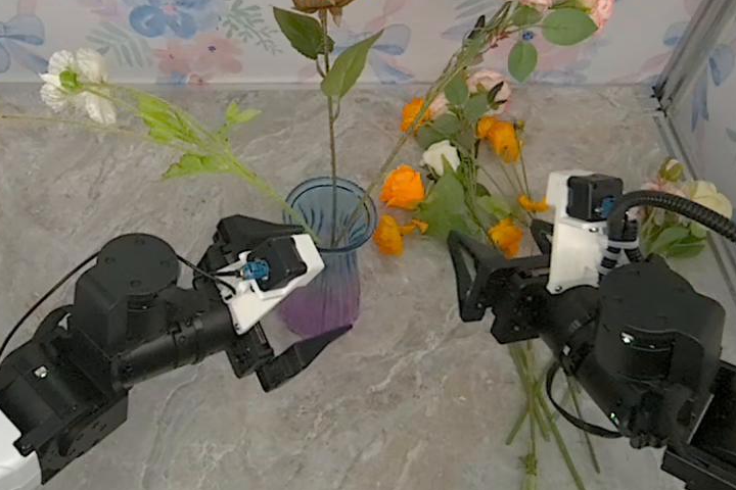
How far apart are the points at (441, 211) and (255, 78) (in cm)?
39.9
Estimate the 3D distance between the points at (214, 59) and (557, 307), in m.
0.771
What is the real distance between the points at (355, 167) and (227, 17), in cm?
30.1
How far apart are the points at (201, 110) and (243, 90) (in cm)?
7.9
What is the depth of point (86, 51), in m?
0.708
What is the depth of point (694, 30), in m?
1.162
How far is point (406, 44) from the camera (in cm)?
121.9
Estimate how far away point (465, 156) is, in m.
1.113
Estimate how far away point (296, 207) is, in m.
0.837
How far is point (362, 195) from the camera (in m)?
0.831
